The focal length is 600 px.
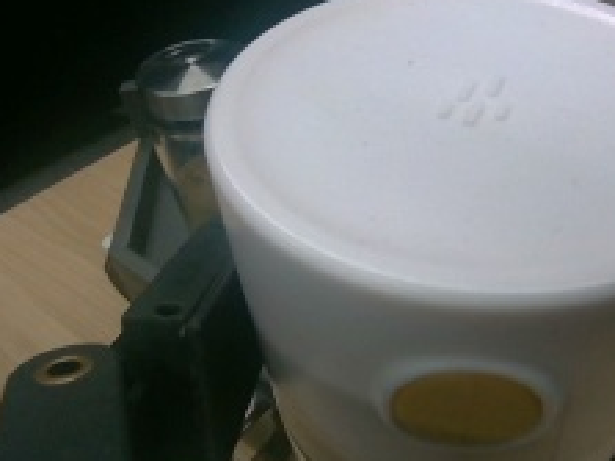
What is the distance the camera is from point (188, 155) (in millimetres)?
288

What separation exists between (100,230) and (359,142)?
543mm

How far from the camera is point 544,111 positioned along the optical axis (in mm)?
58

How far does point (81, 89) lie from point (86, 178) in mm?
820

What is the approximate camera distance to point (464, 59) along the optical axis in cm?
6.4

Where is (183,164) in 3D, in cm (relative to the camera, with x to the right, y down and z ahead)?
(-5.7, -3.1, 29.3)

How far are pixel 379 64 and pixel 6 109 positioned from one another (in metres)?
1.406

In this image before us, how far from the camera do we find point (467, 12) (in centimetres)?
7.1

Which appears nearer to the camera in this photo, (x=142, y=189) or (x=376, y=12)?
(x=376, y=12)

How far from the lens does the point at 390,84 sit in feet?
0.206

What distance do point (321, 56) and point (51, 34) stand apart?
4.475ft

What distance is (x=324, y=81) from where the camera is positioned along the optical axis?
0.064m

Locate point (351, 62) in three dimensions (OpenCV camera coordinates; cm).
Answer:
(0.5, -1.9, 6.6)

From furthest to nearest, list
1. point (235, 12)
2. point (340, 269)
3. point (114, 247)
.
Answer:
point (235, 12)
point (114, 247)
point (340, 269)

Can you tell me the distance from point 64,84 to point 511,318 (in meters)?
1.436

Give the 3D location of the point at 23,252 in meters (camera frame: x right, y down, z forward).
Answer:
(-0.241, 0.018, 0.557)

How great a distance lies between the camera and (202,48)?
0.914 ft

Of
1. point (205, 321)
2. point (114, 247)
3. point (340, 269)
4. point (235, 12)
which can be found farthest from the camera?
point (235, 12)

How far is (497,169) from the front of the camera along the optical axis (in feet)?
0.174

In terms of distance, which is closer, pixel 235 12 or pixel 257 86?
pixel 257 86

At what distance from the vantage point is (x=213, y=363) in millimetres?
73

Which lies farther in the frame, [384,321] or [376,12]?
[376,12]

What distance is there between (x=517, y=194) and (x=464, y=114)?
0.012m
